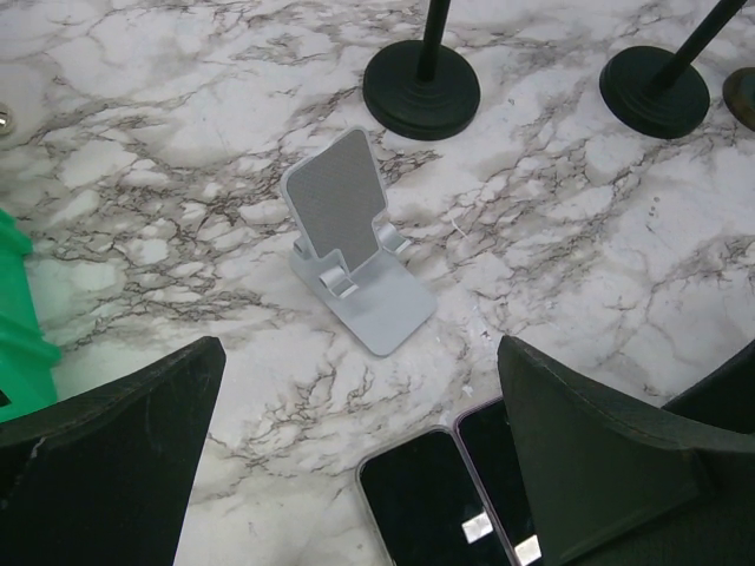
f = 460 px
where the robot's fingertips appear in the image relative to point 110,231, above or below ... below
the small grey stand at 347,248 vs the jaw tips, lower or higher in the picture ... higher
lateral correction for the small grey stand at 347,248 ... left
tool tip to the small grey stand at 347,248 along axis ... 14 cm
